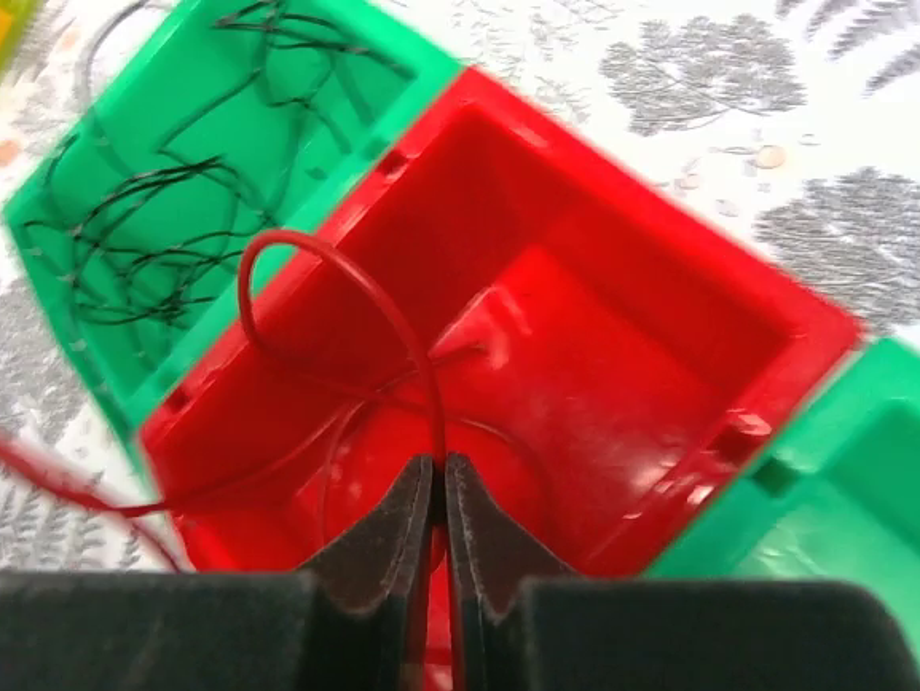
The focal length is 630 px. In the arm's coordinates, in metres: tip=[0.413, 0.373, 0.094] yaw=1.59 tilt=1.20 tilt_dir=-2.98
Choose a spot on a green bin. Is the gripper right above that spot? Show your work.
Green bin: pixel (847, 498)
Going straight down, the gripper lands at: (513, 505)
Offset right in the image ≈ 0.098 m
Offset up in the image ≈ -0.002 m
Image right, in the arm's axes = (cos(yaw), sin(yaw)) = (cos(1.59), sin(1.59)) = (-0.019, 1.000)
Image up, in the arm's axes = (-sin(yaw), cos(yaw)) = (-1.000, -0.019)
Move = offset right * image right + offset up * image up = 0.098 * (-0.019, 1.000) + (-0.002) * (-1.000, -0.019) = (0.000, 0.098) m
Goal = tip + move = (0.413, 0.373) + (0.000, 0.098) = (0.413, 0.471) m
Distance to move = sqrt(0.000^2 + 0.098^2) = 0.098 m
Lined up (within 0.02 m)? 0.098 >= 0.02, so no
